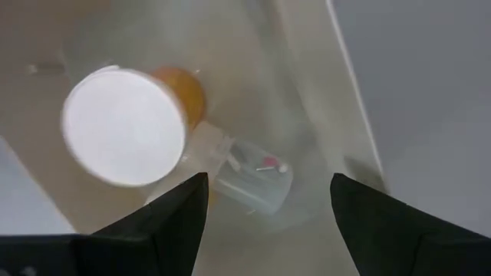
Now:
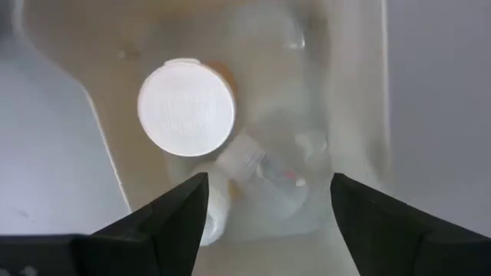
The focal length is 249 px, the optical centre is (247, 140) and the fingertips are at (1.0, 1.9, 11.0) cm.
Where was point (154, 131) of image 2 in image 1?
[88, 155]
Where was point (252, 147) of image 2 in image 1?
[214, 136]
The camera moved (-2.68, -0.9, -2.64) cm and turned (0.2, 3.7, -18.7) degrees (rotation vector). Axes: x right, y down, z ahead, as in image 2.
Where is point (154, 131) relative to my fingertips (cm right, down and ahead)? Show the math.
Same point in image 1: (88, 155)
Lens distortion: small
Without the rotation = (88, 155) rotated by (-0.2, -3.7, 18.7) degrees = (68, 100)
Shift in x = 68 − 154 = -86 px
Pixels from centre = 68 − 247 = -179 px
Depth = (focal length × move right − pixels from centre × move ahead) ÷ shift = (249 × (-2.68) − (-179) × (-2.64)) ÷ (-86) = (-667.32 − 472.56) ÷ (-86) = -1139.88 ÷ (-86) = 13.3 cm
Right of the camera = (x − centre x) × depth ÷ focal length = (154 − 247) × 13.3 ÷ 249 = -5.0 cm
Down from the camera = (y − centre y) × depth ÷ focal length = (131 − 140) × 13.3 ÷ 249 = -0.5 cm
Offset = (right, down, depth) − fingertips = (-5.0, -0.5, 13.3) − (1.0, 1.9, 11.0) = (-6.0, -2.4, 2.3) cm
Would closing now pinch that exact spot? no
